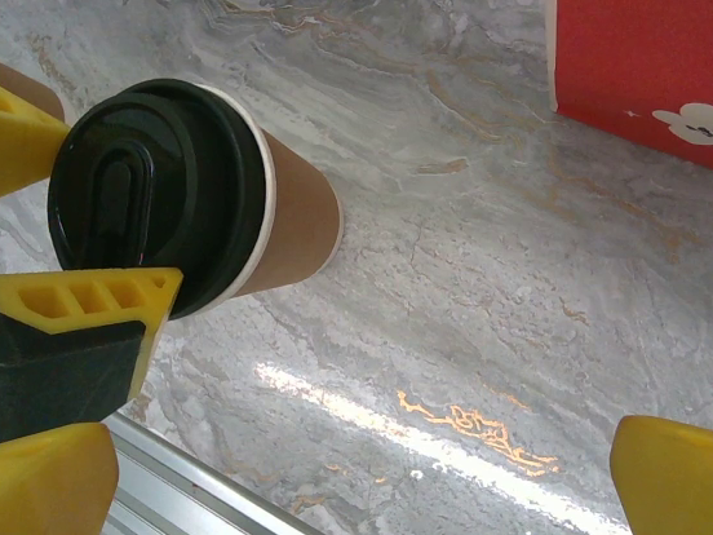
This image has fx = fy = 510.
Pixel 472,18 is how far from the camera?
24.1 centimetres.

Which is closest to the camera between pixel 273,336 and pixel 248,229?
Pixel 248,229.

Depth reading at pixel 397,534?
24.8 centimetres.

